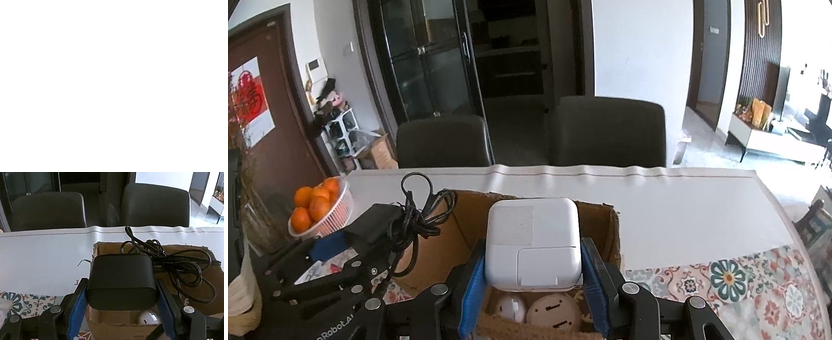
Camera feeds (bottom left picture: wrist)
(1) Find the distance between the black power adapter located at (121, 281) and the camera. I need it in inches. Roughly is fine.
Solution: about 4 inches
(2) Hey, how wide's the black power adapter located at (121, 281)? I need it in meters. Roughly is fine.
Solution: about 0.05 meters
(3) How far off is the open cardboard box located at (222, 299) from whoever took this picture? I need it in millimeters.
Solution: about 203 millimeters
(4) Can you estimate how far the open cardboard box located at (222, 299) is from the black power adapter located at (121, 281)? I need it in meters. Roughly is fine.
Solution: about 0.22 meters
